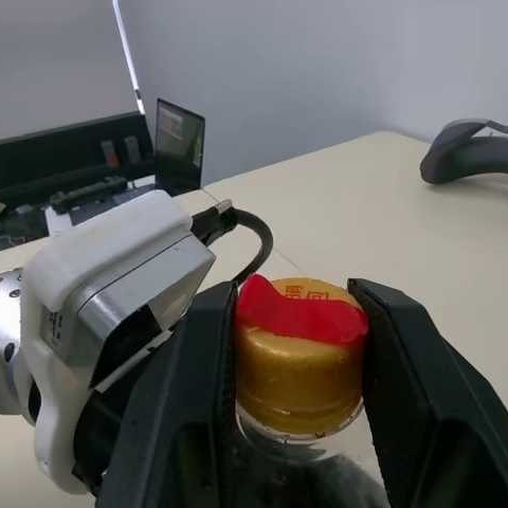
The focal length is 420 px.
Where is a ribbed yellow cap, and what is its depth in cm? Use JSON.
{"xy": [298, 365], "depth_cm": 7.7}
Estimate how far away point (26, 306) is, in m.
0.106
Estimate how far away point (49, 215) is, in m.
0.962
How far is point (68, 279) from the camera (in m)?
0.093
